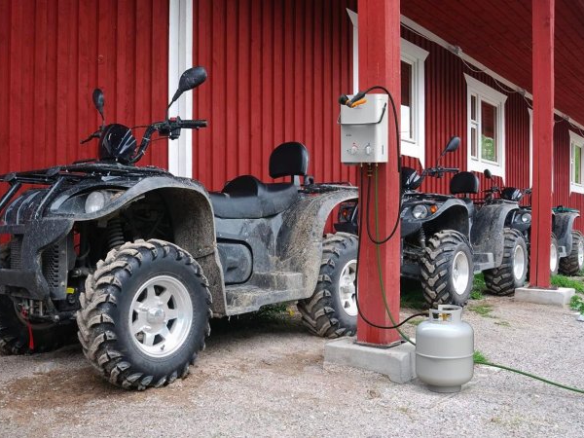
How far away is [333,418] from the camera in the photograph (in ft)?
9.91

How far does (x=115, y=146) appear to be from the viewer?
3.97 metres

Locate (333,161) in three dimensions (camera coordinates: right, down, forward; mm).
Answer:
(579, -810, 8877)

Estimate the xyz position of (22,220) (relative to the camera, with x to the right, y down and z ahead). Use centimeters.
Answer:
(-147, 1, 350)

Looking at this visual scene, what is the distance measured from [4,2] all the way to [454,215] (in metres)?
4.93

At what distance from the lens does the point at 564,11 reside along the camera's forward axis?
1033 centimetres

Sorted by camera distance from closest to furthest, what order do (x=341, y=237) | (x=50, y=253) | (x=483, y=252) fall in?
1. (x=50, y=253)
2. (x=341, y=237)
3. (x=483, y=252)

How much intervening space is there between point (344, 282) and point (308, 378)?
132 centimetres

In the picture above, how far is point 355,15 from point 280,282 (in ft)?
18.9

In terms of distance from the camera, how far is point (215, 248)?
413cm

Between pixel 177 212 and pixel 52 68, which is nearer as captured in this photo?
pixel 177 212

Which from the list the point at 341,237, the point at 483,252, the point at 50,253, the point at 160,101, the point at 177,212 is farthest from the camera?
the point at 483,252

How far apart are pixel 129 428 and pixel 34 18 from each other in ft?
13.1

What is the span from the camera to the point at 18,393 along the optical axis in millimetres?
3402

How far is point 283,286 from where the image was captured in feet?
14.8

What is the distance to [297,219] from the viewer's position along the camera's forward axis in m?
4.90

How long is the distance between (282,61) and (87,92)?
2.92 meters

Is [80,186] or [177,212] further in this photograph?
[177,212]

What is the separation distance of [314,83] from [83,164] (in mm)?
5264

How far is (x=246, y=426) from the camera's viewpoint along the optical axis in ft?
9.49

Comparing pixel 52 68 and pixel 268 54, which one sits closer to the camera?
pixel 52 68

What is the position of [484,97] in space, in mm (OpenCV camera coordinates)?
(4246, -2677, 13975)

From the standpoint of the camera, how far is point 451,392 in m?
3.46
